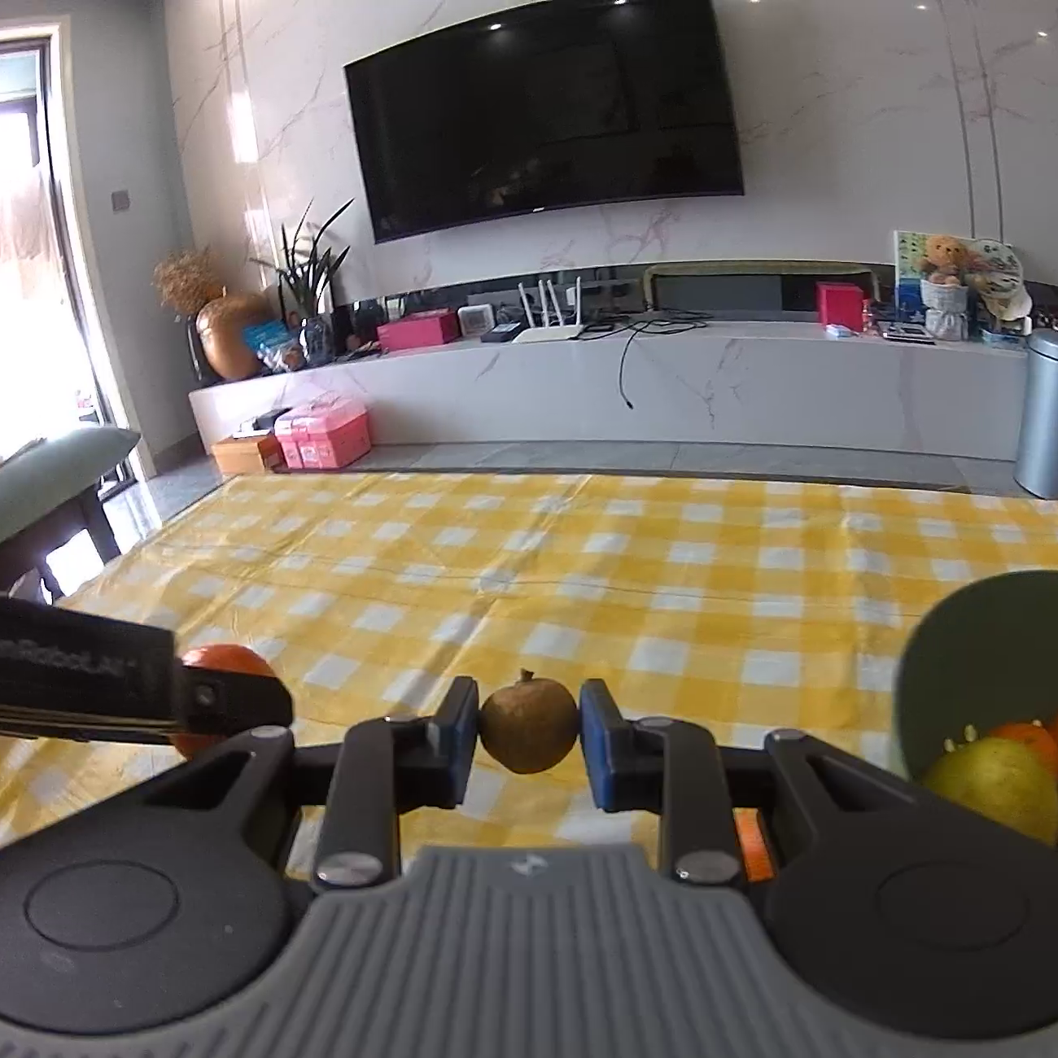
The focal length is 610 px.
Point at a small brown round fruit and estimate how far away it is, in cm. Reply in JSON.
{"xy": [531, 719], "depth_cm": 12.6}
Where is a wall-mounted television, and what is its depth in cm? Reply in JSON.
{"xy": [539, 121], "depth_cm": 146.2}
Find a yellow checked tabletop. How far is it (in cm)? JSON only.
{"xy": [620, 570], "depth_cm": 40.1}
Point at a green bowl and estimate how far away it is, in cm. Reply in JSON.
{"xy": [1026, 620], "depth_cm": 19.7}
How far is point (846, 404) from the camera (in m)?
1.419
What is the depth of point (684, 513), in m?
0.454
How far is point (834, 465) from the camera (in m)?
1.406
